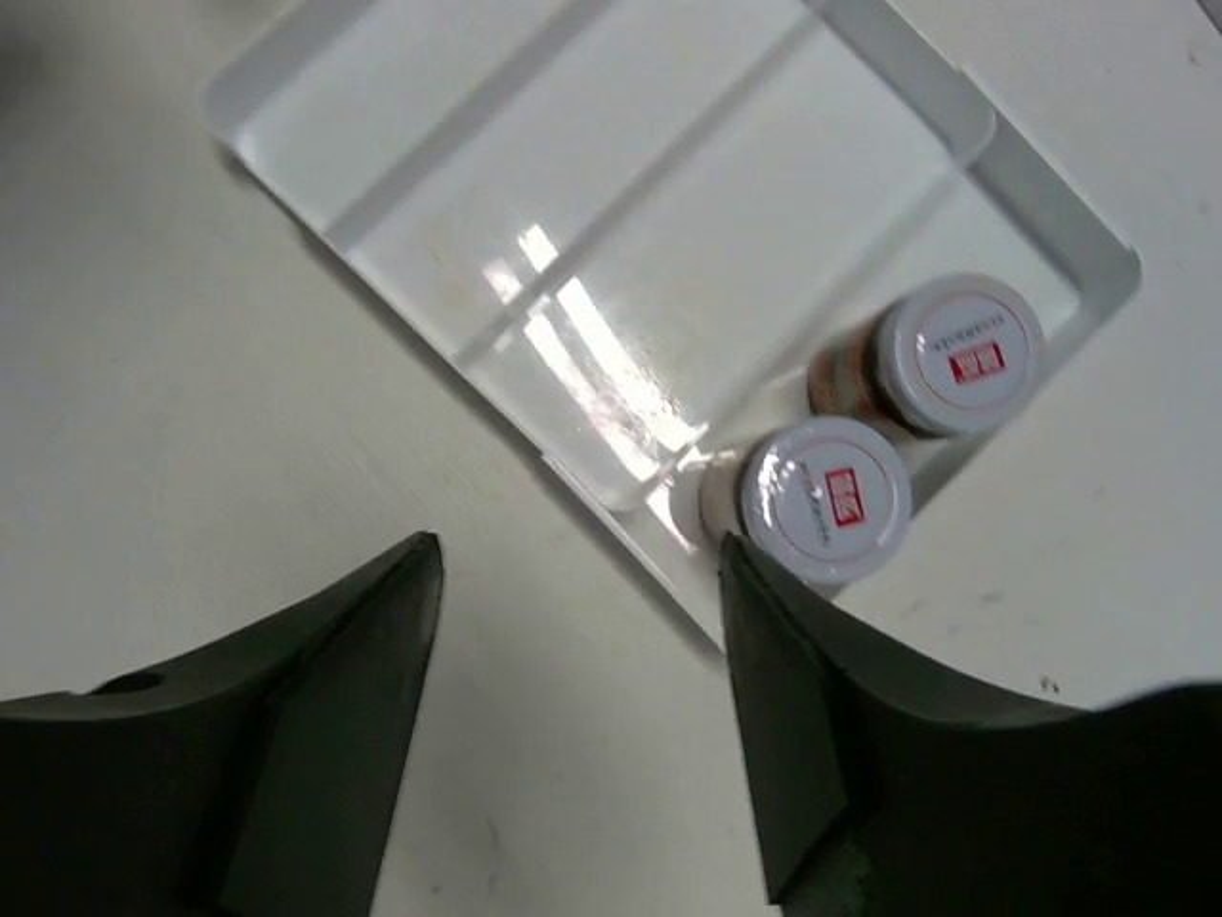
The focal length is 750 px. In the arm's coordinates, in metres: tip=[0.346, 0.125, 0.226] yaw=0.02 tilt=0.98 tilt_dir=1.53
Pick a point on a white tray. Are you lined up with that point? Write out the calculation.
White tray: pixel (573, 249)
Going straight down, the gripper lands at: (556, 542)
Error right in the picture ≈ 0.007 m
Error up in the picture ≈ 0.142 m
Picture right, in the arm's axes = (cos(yaw), sin(yaw)) = (cos(0.02), sin(0.02)) = (1.000, 0.020)
Picture up, in the arm's axes = (-sin(yaw), cos(yaw)) = (-0.020, 1.000)
Move = error right × picture right + error up × picture up = 0.007 × (1.000, 0.020) + 0.142 × (-0.020, 1.000) = (0.004, 0.142) m
Goal = tip + move = (0.346, 0.125) + (0.004, 0.142) = (0.350, 0.267) m
Distance to move = √(0.004² + 0.142²) = 0.142 m
Lined up (within 0.02 m)? 0.142 ≥ 0.02, so no
